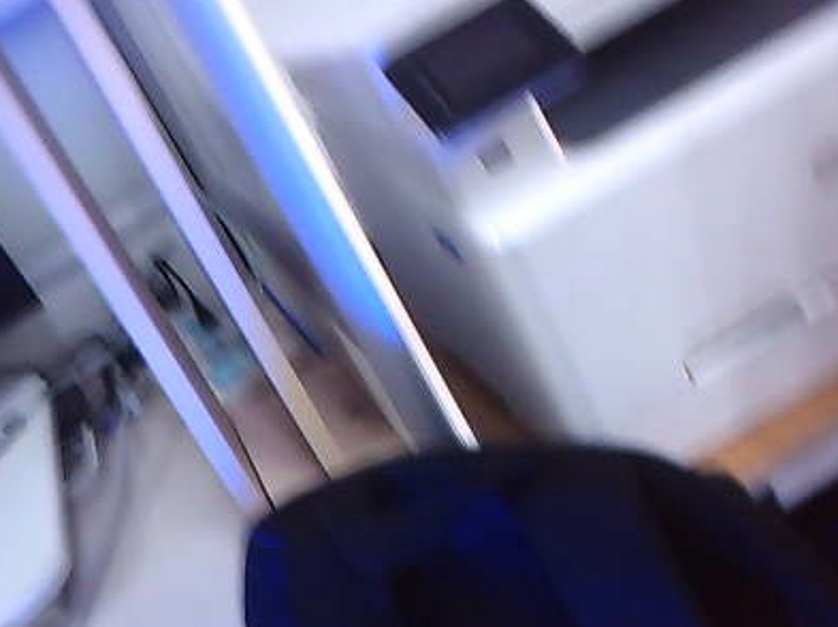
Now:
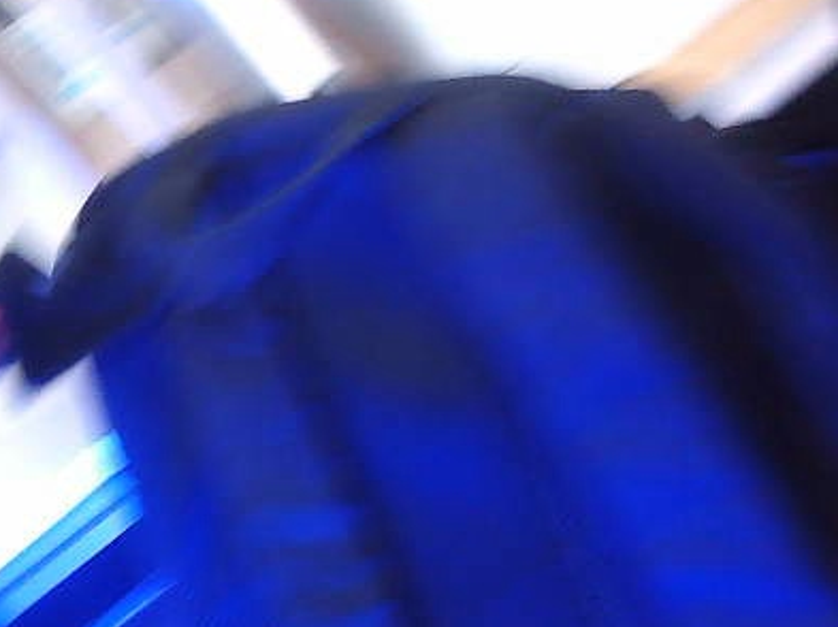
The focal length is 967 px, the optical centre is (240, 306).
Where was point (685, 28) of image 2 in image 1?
[745, 422]
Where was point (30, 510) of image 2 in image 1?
out of view
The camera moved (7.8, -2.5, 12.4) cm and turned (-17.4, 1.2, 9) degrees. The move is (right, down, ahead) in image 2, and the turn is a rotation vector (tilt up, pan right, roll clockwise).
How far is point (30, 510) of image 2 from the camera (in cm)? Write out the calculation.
In image 1: out of view, so can't triangulate
Depth ≈ 54.6 cm
